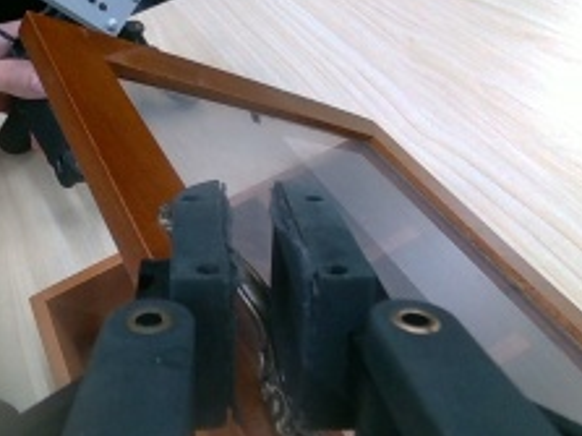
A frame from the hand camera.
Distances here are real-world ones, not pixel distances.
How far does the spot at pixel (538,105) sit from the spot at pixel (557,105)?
1.1 cm
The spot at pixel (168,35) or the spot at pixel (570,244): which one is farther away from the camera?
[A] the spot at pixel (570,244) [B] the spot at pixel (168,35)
B
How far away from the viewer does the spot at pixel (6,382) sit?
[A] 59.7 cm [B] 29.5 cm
B
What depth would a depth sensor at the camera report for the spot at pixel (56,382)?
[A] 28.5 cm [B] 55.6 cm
A
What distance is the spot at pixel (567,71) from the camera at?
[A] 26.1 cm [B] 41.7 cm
B
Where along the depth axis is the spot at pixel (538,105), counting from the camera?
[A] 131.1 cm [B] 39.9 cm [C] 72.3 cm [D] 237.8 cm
B
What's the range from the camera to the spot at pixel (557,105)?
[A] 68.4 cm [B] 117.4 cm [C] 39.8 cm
C
